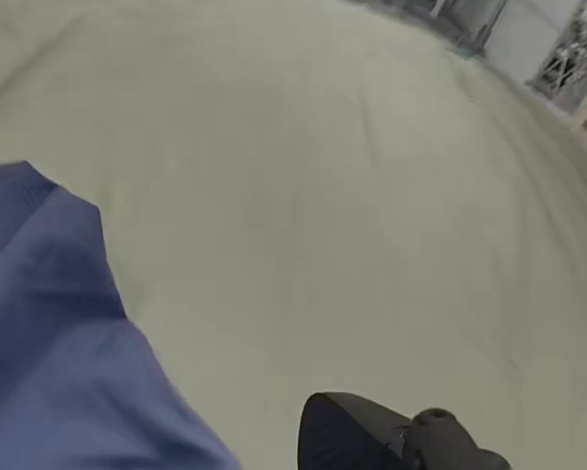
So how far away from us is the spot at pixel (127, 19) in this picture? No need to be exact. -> It's about 33 centimetres away.
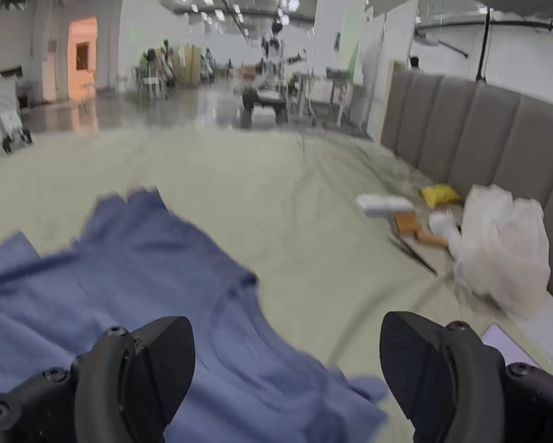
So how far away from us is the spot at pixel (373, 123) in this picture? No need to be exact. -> It's about 294 centimetres away.
